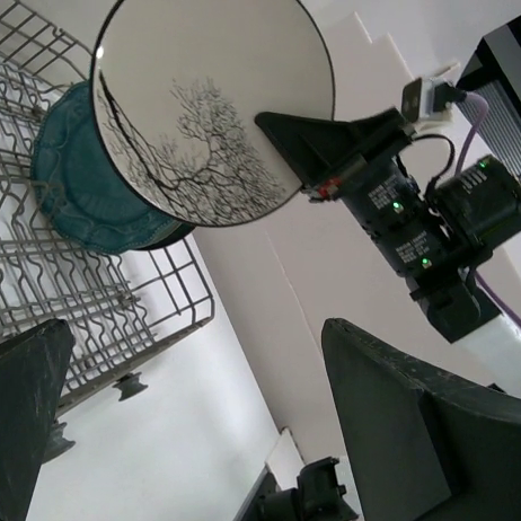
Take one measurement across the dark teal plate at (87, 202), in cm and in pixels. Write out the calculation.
True size ≈ 18.8 cm
Opposite edges: (46, 117), (131, 248)
Apparent size = √((131 − 46)² + (248 − 117)²) = 156 px
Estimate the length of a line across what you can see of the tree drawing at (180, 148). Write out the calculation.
True size ≈ 11.3 cm
Opposite edges: (129, 181), (237, 112)
Apparent size = √((237 − 129)² + (181 − 112)²) = 128 px
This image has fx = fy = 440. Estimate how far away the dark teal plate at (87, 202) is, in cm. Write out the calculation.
Distance = focal length × true size ÷ apparent size = 440 × 18.8 ÷ 156 = 53.0 cm
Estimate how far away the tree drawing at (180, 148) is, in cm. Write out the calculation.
Distance = focal length × true size ÷ apparent size = 440 × 11.3 ÷ 128 = 38.8 cm
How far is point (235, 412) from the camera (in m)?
0.768
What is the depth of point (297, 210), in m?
0.957
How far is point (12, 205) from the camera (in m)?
0.486
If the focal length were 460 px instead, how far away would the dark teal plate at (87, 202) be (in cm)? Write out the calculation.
Distance = focal length × true size ÷ apparent size = 460 × 18.8 ÷ 156 = 55.4 cm
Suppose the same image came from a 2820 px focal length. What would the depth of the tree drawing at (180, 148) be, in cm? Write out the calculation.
Distance = focal length × true size ÷ apparent size = 2820 × 11.3 ÷ 128 = 249.0 cm
